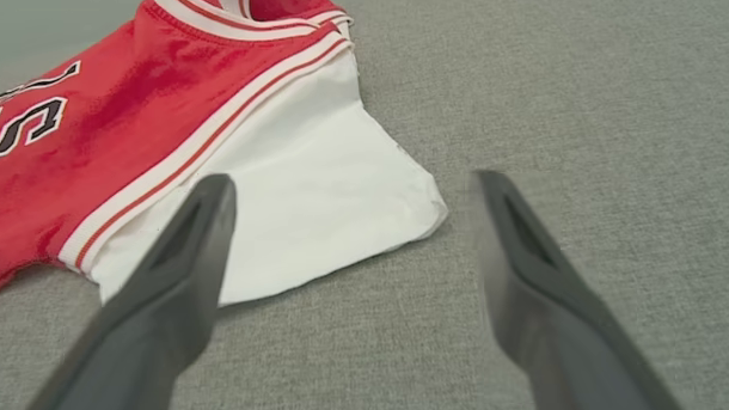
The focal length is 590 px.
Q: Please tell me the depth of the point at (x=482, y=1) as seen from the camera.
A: 14.4 inches from the camera.
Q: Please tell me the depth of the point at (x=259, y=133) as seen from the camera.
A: 10.7 inches from the camera.
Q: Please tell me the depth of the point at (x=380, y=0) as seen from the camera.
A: 15.8 inches from the camera.
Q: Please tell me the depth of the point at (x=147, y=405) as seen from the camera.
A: 2.8 inches from the camera.
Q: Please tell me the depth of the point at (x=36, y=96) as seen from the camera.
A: 11.8 inches from the camera.
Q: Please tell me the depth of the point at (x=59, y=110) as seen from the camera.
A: 11.4 inches from the camera.
